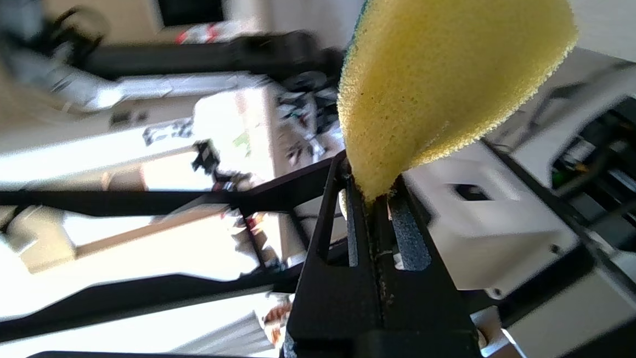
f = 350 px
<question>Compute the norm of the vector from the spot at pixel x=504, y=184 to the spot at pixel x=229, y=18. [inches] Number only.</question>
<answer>50.9</answer>
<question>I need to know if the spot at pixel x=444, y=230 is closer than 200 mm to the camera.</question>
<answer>No</answer>
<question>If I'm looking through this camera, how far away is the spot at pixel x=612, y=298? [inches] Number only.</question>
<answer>14.3</answer>
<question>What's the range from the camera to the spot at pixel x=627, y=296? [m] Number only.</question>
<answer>0.355</answer>
